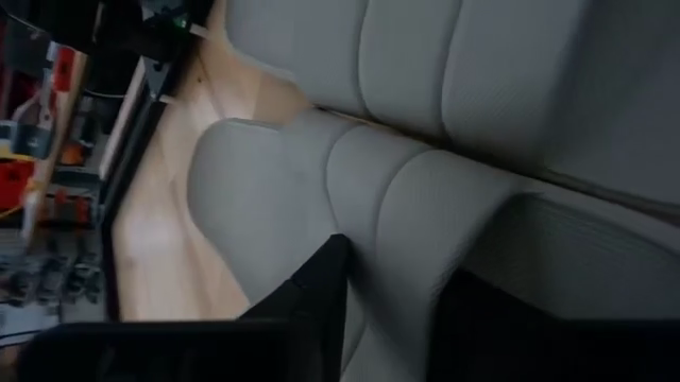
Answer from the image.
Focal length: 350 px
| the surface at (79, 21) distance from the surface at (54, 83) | 1672 mm |
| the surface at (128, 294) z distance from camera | 523 mm |
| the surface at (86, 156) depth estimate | 2704 mm |
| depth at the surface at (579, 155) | 81 mm |
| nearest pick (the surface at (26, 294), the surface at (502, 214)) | The surface at (502, 214) |
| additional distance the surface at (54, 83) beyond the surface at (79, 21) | 1238 mm |
